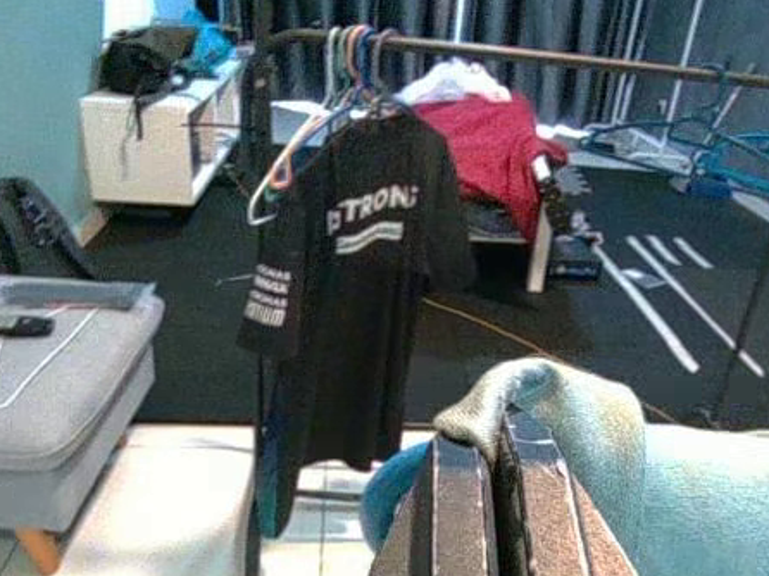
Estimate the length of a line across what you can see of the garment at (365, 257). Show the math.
True size ~ 59.7 cm
Edge pixels: (258, 499), (426, 124)
Size in the image = sqrt((426 - 258)**2 + (499 - 124)**2) = 411 px
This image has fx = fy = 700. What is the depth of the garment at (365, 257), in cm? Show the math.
Distance from the camera = focal length * true size / size in the image = 700 * 59.7 / 411 = 101.7 cm
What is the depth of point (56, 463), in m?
0.939
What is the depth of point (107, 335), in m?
1.129
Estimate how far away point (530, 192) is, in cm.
189.5
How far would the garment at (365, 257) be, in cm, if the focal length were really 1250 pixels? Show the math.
Distance from the camera = focal length * true size / size in the image = 1250 * 59.7 / 411 = 181.6 cm
